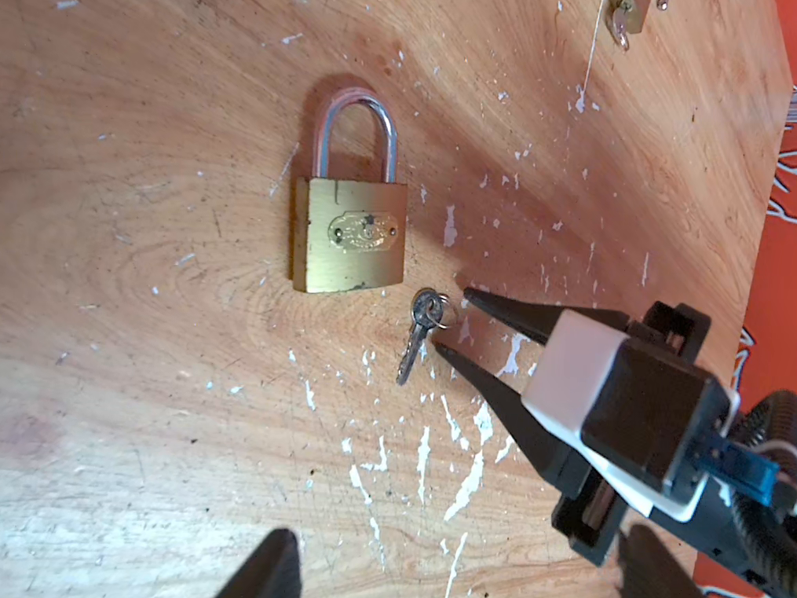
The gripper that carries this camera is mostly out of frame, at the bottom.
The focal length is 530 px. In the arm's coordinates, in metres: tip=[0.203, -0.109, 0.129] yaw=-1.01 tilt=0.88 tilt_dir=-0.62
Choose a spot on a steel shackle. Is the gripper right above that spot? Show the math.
Steel shackle: pixel (352, 97)
Going straight down, the gripper lands at: (174, 375)
Offset right in the picture: about 0.066 m
Offset up in the picture: about 0.086 m
Picture right, in the arm's axes = (cos(yaw), sin(yaw)) = (cos(-1.01), sin(-1.01)) = (0.532, -0.847)
Picture up, in the arm's axes = (-sin(yaw), cos(yaw)) = (0.847, 0.532)
Move = offset right * picture right + offset up * picture up = 0.066 * (0.532, -0.847) + 0.086 * (0.847, 0.532) = (0.108, -0.010) m
New position = tip + move = (0.203, -0.109) + (0.108, -0.010) = (0.311, -0.119) m
Length of the move = sqrt(0.108^2 + (-0.010)^2) = 0.108 m
Lined up (within 0.02 m)? 0.108 >= 0.02, so no
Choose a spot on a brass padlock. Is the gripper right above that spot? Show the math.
Brass padlock: pixel (347, 215)
Going straight down, the gripper lands at: (174, 375)
Offset right in the picture: about 0.058 m
Offset up in the picture: about 0.045 m
Picture right, in the arm's axes = (cos(yaw), sin(yaw)) = (cos(-1.01), sin(-1.01)) = (0.532, -0.847)
Picture up, in the arm's axes = (-sin(yaw), cos(yaw)) = (0.847, 0.532)
Move = offset right * picture right + offset up * picture up = 0.058 * (0.532, -0.847) + 0.045 * (0.847, 0.532) = (0.069, -0.025) m
New position = tip + move = (0.203, -0.109) + (0.069, -0.025) = (0.272, -0.134) m
Length of the move = sqrt(0.069^2 + (-0.025)^2) = 0.073 m
Lined up (within 0.02 m)? 0.073 >= 0.02, so no
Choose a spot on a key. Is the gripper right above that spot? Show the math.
Key: pixel (431, 303)
Going straight down, the gripper lands at: (174, 375)
Offset right in the picture: about 0.119 m
Offset up in the picture: about -0.001 m
Picture right, in the arm's axes = (cos(yaw), sin(yaw)) = (cos(-1.01), sin(-1.01)) = (0.532, -0.847)
Picture up, in the arm's axes = (-sin(yaw), cos(yaw)) = (0.847, 0.532)
Move = offset right * picture right + offset up * picture up = 0.119 * (0.532, -0.847) + (-0.001) * (0.847, 0.532) = (0.062, -0.101) m
New position = tip + move = (0.203, -0.109) + (0.062, -0.101) = (0.265, -0.210) m
Length of the move = sqrt(0.062^2 + (-0.101)^2) = 0.119 m
Lined up (within 0.02 m)? 0.119 >= 0.02, so no
